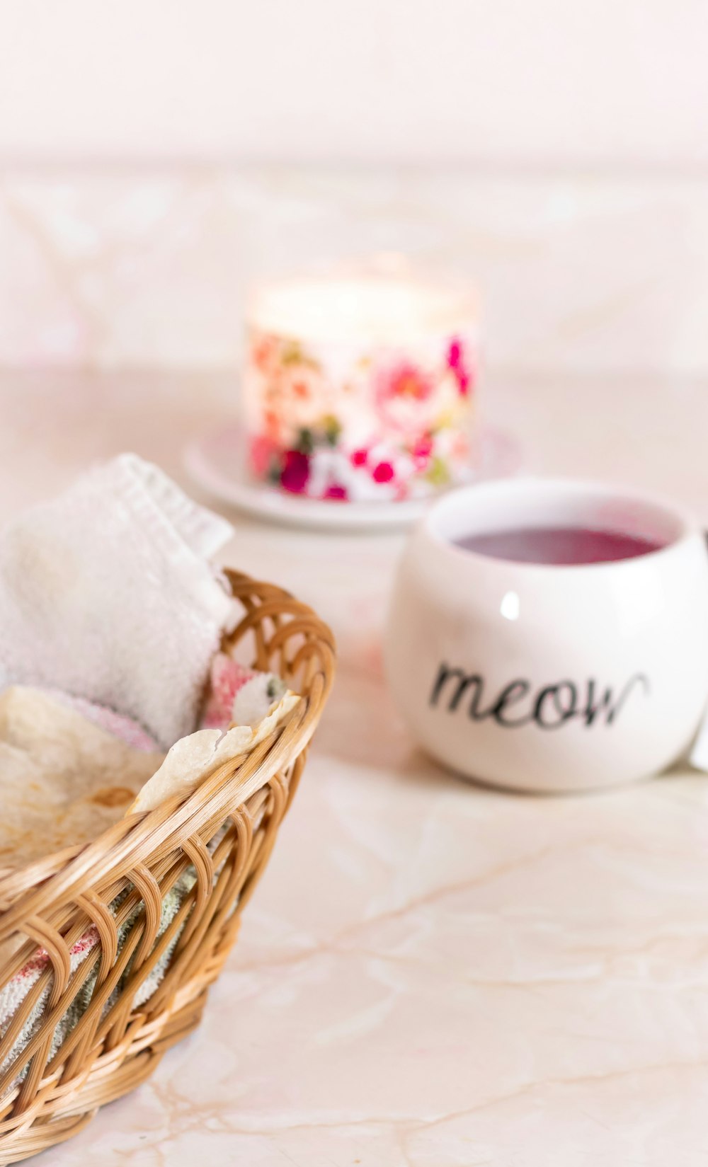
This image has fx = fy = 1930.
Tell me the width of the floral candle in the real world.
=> 3.7 in
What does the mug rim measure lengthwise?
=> 3.5 in
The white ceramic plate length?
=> 5.3 in
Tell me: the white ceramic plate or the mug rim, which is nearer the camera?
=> the mug rim
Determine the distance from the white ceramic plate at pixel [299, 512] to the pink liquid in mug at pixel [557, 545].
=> 6.8 in
